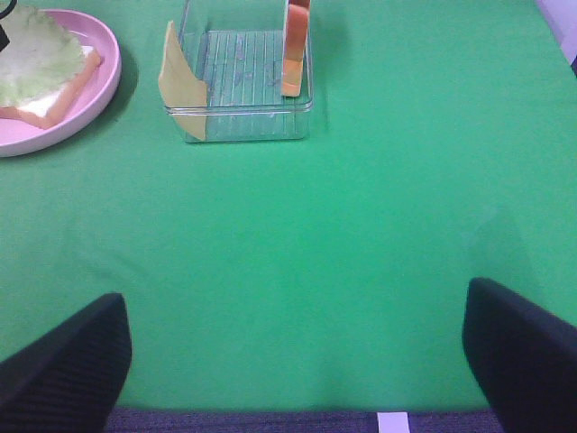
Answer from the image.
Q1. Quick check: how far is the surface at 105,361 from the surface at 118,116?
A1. Roughly 39.9 cm.

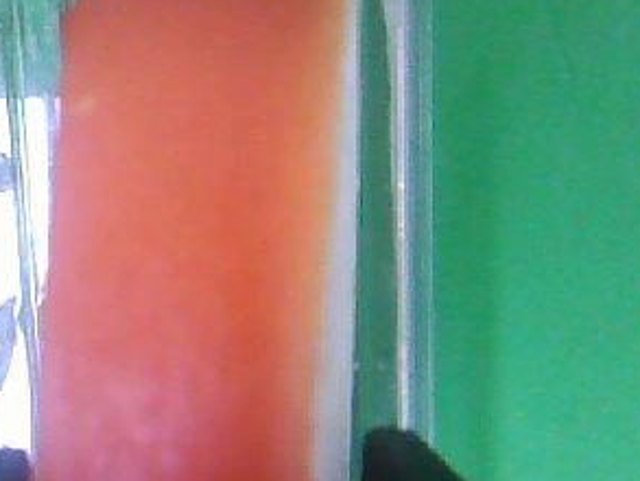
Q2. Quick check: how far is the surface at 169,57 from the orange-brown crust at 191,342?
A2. Roughly 2.5 cm.

